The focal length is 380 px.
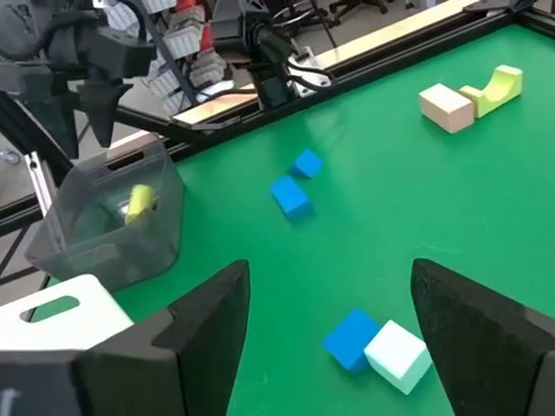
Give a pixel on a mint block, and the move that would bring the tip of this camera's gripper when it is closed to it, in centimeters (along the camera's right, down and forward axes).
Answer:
[398,355], offset (6.2, 7.5, 12.7)

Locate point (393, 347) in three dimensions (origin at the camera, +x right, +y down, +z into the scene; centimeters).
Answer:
(7.6, 9.1, 24.0)

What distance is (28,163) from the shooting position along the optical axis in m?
0.56

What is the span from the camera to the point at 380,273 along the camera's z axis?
1.047ft

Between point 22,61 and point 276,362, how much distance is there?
0.35 meters

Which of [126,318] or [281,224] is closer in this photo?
[126,318]

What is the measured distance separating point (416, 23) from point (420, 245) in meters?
0.45

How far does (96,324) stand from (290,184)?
0.766 feet

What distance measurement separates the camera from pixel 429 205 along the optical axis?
350mm

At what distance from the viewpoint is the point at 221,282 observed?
88 millimetres

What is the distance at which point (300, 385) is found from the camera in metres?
0.28

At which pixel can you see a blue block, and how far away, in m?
(355, 339), 0.263 m

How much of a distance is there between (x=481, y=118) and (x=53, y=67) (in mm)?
439

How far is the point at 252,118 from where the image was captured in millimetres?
570

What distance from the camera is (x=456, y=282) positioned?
85mm

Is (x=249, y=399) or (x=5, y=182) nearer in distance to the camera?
(x=249, y=399)

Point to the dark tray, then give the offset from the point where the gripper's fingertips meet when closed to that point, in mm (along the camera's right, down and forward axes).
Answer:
(112, 236), offset (-175, 8, 263)

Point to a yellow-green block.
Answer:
(138, 201)

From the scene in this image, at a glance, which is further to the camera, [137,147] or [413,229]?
[137,147]

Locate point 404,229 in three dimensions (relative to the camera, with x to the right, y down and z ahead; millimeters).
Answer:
(117, 20, 342)

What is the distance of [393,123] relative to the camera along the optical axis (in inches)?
18.05
